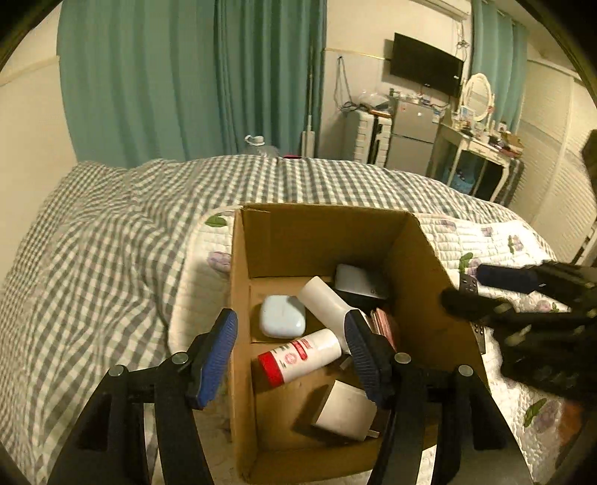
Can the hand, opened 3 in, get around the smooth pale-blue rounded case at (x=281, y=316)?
Yes.

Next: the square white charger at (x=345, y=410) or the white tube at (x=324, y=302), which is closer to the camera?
square white charger

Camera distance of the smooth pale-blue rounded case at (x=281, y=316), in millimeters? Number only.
233

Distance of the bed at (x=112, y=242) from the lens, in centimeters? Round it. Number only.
24

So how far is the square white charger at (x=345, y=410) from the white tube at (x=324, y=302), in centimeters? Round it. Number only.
11

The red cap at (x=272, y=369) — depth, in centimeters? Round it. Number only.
18

